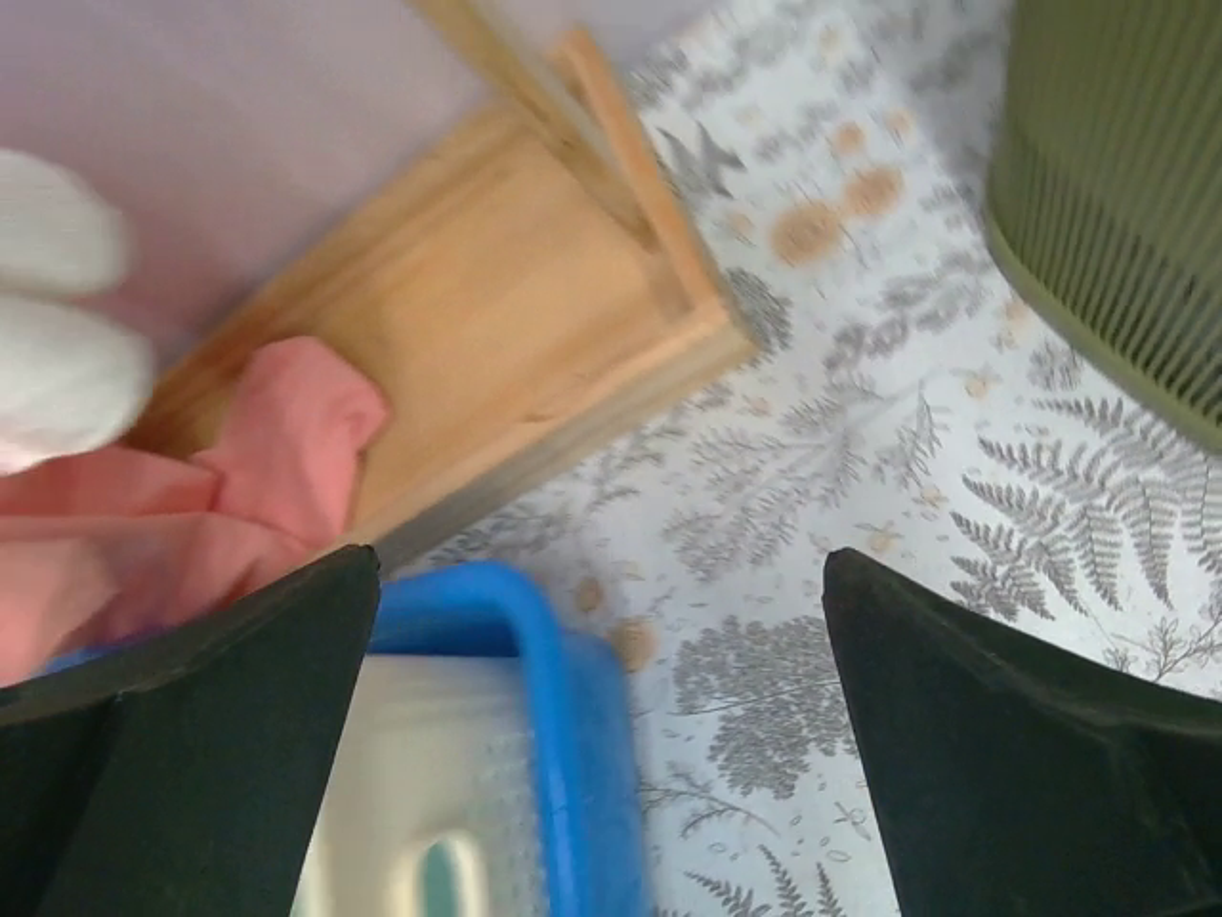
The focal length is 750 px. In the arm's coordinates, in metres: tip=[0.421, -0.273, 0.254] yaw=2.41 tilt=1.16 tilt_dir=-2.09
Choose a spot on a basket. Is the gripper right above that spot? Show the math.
Basket: pixel (1104, 176)
Going straight down, the gripper lands at: (830, 613)
Error right in the image: about 0.123 m
Error up in the image: about 0.139 m
Image right, in the arm's axes = (cos(yaw), sin(yaw)) = (cos(2.41), sin(2.41)) = (-0.744, 0.668)
Image up, in the arm's axes = (-sin(yaw), cos(yaw)) = (-0.668, -0.744)
Move = error right * image right + error up * image up = 0.123 * (-0.744, 0.668) + 0.139 * (-0.668, -0.744) = (-0.184, -0.021) m
New position = tip + move = (0.421, -0.273) + (-0.184, -0.021) = (0.237, -0.294) m
Length of the move = sqrt((-0.184)^2 + (-0.021)^2) = 0.185 m
Lined up (within 0.02 m)? 0.185 >= 0.02, so no
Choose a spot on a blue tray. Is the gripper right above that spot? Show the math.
Blue tray: pixel (472, 610)
Going straight down, the gripper lands at: (830, 613)
Error right in the image: about -0.132 m
Error up in the image: about -0.001 m
Image right, in the arm's axes = (cos(yaw), sin(yaw)) = (cos(2.41), sin(2.41)) = (-0.744, 0.668)
Image up, in the arm's axes = (-sin(yaw), cos(yaw)) = (-0.668, -0.744)
Move = error right * image right + error up * image up = -0.132 * (-0.744, 0.668) + (-0.001) * (-0.668, -0.744) = (0.099, -0.087) m
New position = tip + move = (0.421, -0.273) + (0.099, -0.087) = (0.520, -0.360) m
Length of the move = sqrt(0.099^2 + (-0.087)^2) = 0.132 m
Lined up (within 0.02 m)? 0.132 >= 0.02, so no
